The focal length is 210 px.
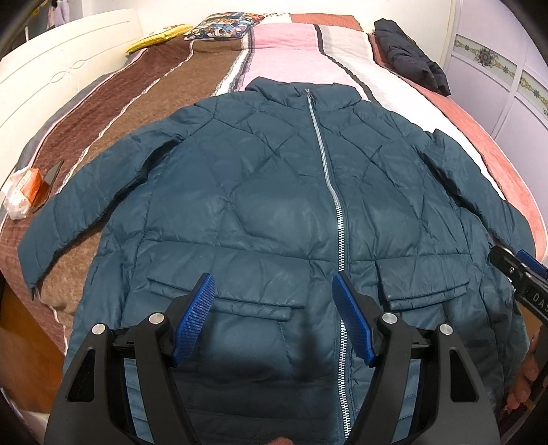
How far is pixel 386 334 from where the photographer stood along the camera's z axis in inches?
2.54

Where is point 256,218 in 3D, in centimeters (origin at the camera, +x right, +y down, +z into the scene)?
(-1.7, -0.7, 21.0)

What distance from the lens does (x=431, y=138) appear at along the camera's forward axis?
327 mm

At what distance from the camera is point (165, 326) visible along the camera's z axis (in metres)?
0.068

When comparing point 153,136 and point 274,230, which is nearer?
point 274,230

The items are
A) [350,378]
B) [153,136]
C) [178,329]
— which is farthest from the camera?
[153,136]

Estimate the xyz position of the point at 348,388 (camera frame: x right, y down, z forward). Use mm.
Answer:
(67, 144, 138)

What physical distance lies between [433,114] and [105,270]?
0.841 meters

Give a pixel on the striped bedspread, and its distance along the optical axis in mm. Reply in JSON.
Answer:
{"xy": [284, 51], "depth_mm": 764}

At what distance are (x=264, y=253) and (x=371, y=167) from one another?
0.194m

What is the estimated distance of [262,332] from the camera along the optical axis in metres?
0.161

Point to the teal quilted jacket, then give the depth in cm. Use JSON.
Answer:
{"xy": [267, 191], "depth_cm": 22.8}

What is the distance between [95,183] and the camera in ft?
0.759

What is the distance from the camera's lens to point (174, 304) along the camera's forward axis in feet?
0.274

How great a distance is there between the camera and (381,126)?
1.098 feet

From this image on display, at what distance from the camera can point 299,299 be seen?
6.87 inches

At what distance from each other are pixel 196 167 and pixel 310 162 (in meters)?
0.146

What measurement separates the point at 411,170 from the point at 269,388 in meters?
0.335

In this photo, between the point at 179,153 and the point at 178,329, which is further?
the point at 179,153
